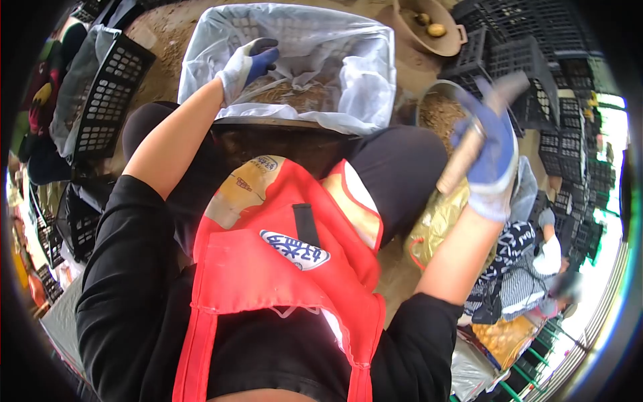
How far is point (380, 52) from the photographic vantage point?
41.8 cm

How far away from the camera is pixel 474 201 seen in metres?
0.21

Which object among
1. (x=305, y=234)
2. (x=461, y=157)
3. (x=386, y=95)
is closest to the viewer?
(x=461, y=157)

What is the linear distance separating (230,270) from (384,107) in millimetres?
445

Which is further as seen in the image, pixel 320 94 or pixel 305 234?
pixel 320 94

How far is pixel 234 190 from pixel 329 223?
191 millimetres

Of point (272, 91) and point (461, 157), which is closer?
point (461, 157)

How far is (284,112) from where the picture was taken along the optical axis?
0.45 m

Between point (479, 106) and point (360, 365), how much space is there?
12.20 inches

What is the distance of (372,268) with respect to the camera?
15.09 inches

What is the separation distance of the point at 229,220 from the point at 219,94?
0.725 ft

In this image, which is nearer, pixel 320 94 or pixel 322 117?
pixel 322 117

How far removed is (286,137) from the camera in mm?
689

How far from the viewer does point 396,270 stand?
3.005 feet

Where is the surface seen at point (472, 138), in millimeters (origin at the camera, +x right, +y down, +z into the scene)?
(187, -71, 199)

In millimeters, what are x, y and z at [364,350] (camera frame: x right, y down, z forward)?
(43, 154, 160)

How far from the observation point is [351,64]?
0.47m

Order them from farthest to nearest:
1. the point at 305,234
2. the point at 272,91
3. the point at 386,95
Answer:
the point at 272,91 > the point at 386,95 > the point at 305,234

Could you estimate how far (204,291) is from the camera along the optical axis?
175 mm

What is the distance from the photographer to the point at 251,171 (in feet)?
1.38

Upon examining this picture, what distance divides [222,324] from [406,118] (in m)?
0.87

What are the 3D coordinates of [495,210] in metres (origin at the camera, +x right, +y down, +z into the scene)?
(0.208, 0.017, 0.182)

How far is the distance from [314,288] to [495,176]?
22.3 cm
